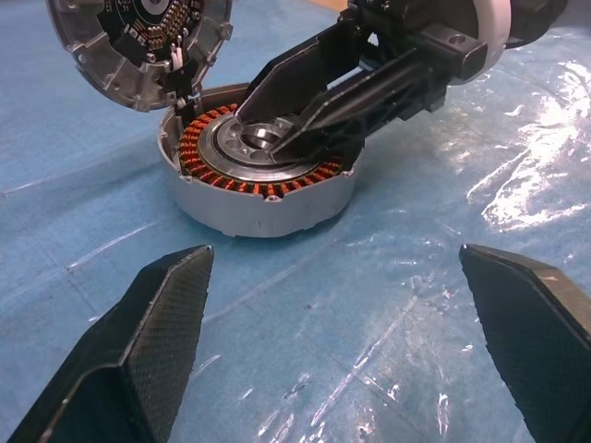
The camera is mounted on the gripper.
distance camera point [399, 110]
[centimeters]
15.9 centimetres
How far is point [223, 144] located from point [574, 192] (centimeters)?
18.9 centimetres
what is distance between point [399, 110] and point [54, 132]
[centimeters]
18.7 centimetres
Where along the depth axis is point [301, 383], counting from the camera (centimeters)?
11.9 centimetres
